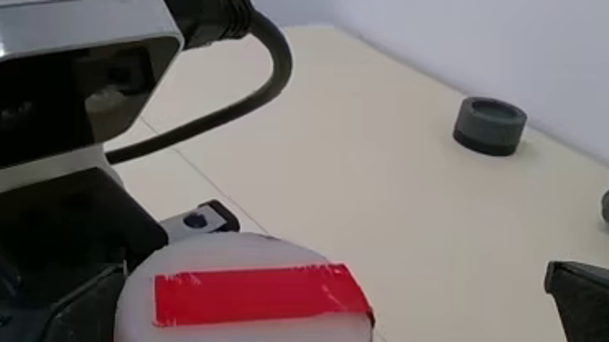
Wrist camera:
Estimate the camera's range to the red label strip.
roughly 4.1 inches

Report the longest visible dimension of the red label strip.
roughly 1.3 inches

